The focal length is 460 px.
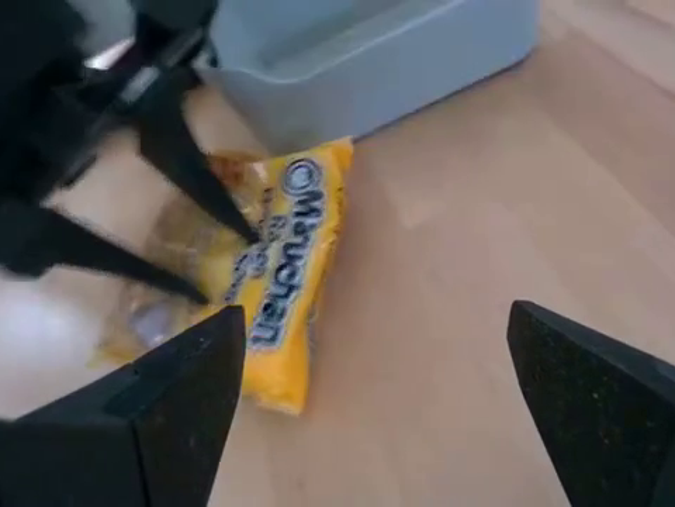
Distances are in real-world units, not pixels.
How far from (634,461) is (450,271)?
0.141 meters

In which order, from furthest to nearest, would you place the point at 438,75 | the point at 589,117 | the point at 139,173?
the point at 139,173, the point at 438,75, the point at 589,117

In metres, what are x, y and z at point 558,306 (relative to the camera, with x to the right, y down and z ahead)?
(0.088, 0.021, 0.183)

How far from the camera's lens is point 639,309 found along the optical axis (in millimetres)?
171

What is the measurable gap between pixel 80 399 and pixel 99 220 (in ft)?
1.030

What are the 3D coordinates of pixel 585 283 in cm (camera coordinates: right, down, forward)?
(9.9, 1.2, 18.4)

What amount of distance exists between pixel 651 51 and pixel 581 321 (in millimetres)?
160

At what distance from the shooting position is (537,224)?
0.678 ft

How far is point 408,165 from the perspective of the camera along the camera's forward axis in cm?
25.6

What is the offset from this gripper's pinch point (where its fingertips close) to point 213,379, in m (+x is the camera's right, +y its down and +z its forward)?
(-0.032, 0.004, -0.028)

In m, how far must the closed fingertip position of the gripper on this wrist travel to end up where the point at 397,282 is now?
0.109

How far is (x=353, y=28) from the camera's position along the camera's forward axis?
0.346 m

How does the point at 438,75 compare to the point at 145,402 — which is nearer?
the point at 145,402

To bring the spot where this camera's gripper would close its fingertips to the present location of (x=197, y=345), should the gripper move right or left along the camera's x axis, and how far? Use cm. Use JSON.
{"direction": "left", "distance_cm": 3.5}

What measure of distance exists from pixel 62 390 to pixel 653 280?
295mm

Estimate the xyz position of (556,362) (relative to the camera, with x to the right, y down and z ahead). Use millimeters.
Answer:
(42, 21, 88)

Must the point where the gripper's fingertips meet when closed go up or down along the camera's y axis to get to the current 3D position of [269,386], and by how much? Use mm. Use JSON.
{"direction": "down", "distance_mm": 36}

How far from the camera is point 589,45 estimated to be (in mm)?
256

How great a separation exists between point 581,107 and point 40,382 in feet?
1.105

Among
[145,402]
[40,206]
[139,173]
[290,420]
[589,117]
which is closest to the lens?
[145,402]

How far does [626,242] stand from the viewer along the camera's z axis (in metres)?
0.187

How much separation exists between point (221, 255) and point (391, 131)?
127mm

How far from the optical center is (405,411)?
182mm

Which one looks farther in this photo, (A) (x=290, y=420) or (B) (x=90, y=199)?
(B) (x=90, y=199)

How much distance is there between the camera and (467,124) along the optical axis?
257 millimetres

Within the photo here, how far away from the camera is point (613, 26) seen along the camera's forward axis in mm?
257
